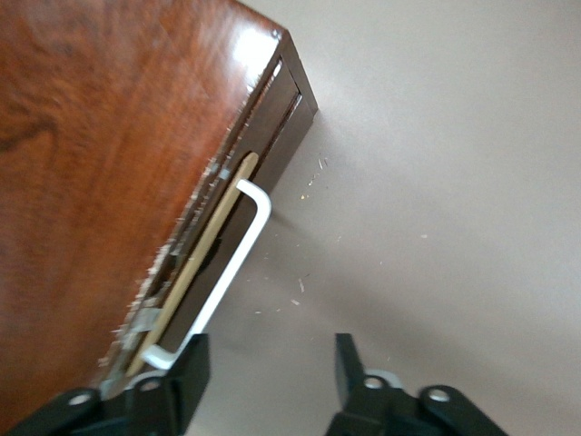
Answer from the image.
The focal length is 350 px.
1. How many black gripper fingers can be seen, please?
Two fingers
2. Using depth, how far is the white loop handle located at (238, 263) from the spot at (350, 409)?
171 millimeters
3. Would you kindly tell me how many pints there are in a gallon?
There are eight pints in a gallon.
4. Which is farther out, the white loop handle located at (238, 263) or the spot at (380, 109)?
The spot at (380, 109)
5. What's the as-the-crow-flies distance from the spot at (398, 145) to the spot at (46, 289)?
343 millimeters
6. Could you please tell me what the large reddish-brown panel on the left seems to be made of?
It seems to be made of glossy wood or a wood-grain veneer.
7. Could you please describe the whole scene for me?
A reddish-brown piece of furniture, with a chipped edge and a white handle on its darker front, stands against a plain greyish surface. Small pale flecks are scattered over that surface. Two black gripper fingers reach in from the bottom of the view.
